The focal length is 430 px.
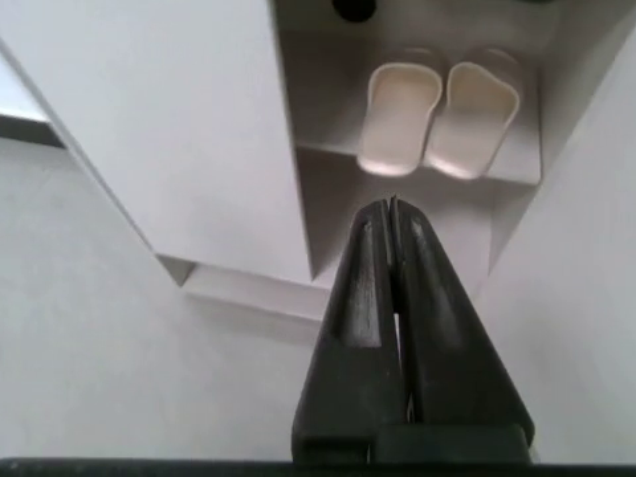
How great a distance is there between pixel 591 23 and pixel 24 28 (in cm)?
54.3

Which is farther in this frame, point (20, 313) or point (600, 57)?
point (20, 313)

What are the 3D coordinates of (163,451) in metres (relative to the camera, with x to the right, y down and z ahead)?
(-0.257, 0.356, 0.752)

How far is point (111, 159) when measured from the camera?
56.0 cm

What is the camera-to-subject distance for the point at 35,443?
2.574 ft

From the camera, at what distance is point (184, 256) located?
74.9 centimetres

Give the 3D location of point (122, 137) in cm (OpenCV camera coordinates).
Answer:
(-22.2, -11.6, 51.7)

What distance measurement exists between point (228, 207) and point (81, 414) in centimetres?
50.4

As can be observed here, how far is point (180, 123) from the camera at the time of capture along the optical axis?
475 millimetres

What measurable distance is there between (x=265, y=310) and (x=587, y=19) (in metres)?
0.688

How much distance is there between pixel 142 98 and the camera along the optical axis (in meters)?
0.455

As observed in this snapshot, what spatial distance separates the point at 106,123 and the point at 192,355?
18.87 inches

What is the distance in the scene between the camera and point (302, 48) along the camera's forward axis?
645 millimetres

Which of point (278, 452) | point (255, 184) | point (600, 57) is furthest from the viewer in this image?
point (278, 452)

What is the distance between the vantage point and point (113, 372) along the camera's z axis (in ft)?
2.728

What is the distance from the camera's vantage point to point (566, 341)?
44.6 cm

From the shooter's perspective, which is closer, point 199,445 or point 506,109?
point 506,109

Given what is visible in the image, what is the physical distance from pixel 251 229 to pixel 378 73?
0.273m

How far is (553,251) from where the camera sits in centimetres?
43.9

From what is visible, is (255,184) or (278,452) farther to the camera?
(278,452)

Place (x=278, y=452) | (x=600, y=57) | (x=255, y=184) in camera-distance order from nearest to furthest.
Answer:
(x=600, y=57) < (x=255, y=184) < (x=278, y=452)

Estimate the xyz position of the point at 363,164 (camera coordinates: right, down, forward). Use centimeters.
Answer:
(5.4, -8.8, 51.6)

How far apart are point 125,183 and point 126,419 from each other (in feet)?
1.445
